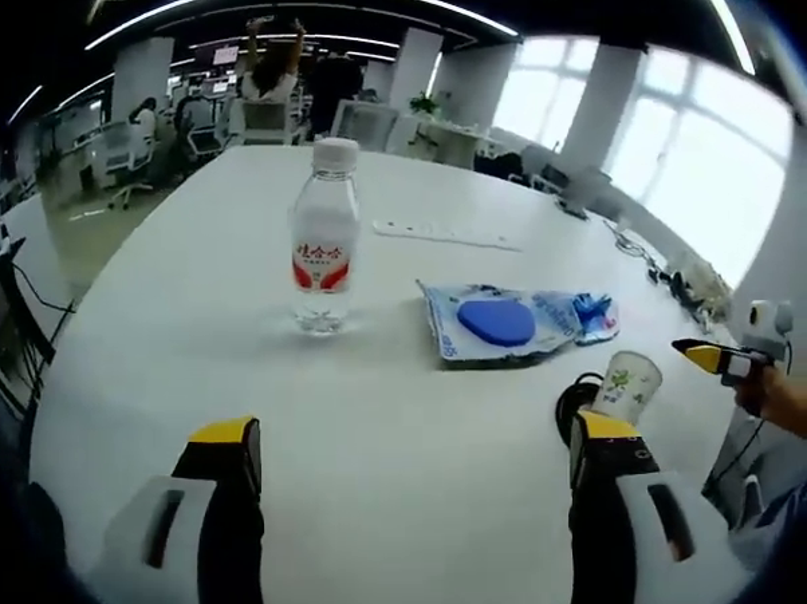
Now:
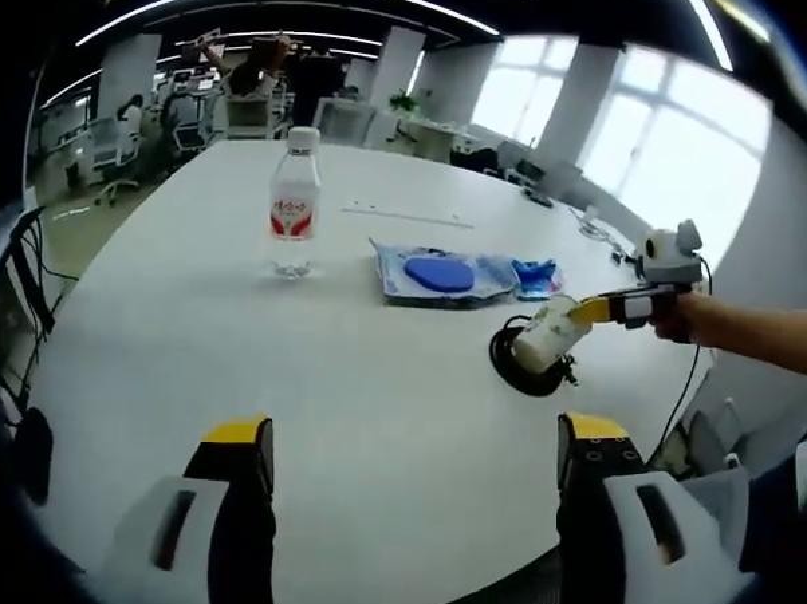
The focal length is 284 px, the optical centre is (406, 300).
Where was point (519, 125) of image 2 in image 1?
[542, 128]
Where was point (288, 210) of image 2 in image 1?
[317, 258]
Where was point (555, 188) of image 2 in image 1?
[582, 195]
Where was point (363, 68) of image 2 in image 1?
[381, 71]
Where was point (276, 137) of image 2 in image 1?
[295, 142]
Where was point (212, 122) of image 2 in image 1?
[228, 125]
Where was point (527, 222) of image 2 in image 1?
[567, 240]
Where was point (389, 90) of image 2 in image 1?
[408, 92]
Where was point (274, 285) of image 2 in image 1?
[301, 342]
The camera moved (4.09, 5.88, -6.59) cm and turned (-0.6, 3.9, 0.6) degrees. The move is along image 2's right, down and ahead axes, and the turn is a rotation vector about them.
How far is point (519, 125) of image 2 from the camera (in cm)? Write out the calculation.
Same point in image 1: (542, 128)
Lens distortion: too large to triangulate
Depth ≈ 301.2 cm
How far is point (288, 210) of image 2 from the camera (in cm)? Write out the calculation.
Same point in image 1: (317, 258)
Lens distortion: too large to triangulate
Depth ≈ 26.1 cm
